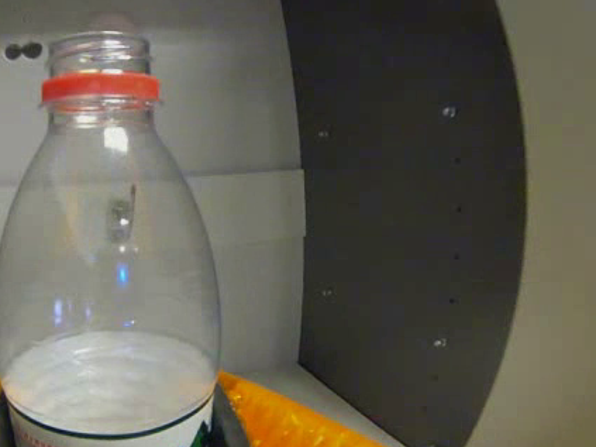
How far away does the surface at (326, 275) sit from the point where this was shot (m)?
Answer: approx. 0.426 m
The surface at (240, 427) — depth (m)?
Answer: approx. 0.114 m
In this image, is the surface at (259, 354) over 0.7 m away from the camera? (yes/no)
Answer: no
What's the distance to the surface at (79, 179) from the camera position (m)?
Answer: approx. 0.089 m
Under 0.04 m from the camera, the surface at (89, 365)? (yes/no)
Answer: no
